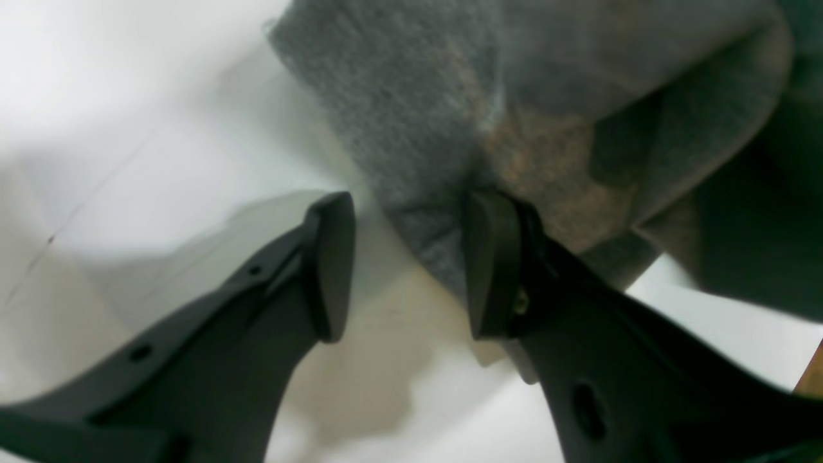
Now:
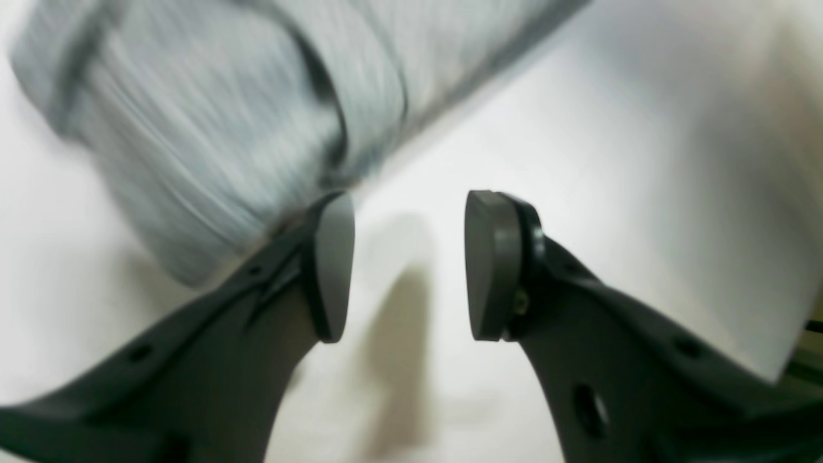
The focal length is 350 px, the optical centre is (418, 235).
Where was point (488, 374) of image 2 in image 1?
[492, 442]
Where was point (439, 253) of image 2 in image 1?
hidden
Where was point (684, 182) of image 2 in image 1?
[720, 299]
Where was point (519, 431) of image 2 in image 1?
out of view
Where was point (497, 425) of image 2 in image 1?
out of view
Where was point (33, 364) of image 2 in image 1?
out of view
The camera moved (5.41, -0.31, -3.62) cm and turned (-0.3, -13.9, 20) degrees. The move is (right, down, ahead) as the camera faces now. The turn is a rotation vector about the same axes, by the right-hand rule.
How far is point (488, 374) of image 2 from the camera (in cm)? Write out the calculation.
Same point in image 1: (492, 442)
Lens distortion: small
Corrected for the turn = (492, 442) rotated by (0.3, 13.9, -20) degrees = (662, 405)
Disparity in x = 662 - 488 = 174 px
Pixels from centre = 662 - 418 = 244 px
Depth = (focal length * move right - pixels from centre * move ahead) / disparity = (350 * 5.41 - 244 * (-3.62)) / 174 = (1893.5 - (-883.28)) / 174 = 2776.78 / 174 = 16.0 cm
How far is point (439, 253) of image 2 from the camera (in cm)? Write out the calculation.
Same point in image 1: hidden, so can't triangulate
Depth by eye: about 15.8 cm
